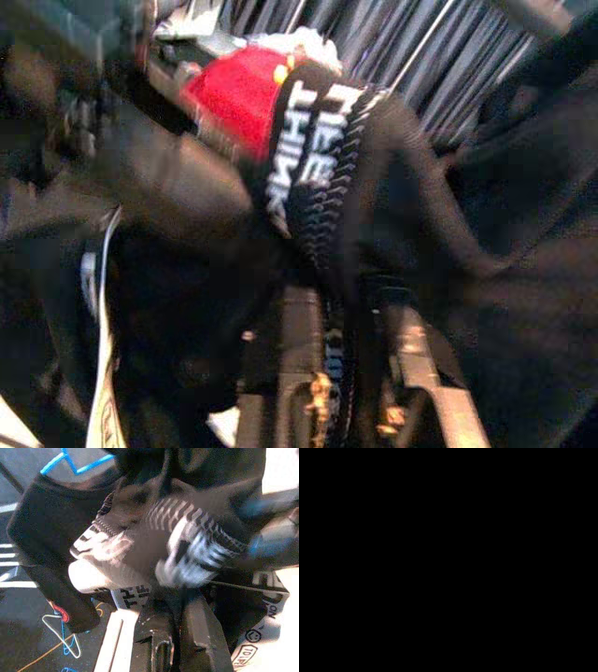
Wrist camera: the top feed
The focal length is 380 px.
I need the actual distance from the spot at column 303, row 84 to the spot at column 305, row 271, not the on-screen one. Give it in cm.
4.4 cm.

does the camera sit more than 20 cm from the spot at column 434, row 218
No.

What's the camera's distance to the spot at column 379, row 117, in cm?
7.5 cm.

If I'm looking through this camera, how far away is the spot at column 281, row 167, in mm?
81 mm.

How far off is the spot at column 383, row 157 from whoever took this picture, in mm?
76 mm.

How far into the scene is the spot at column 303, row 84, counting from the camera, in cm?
8.9 cm.

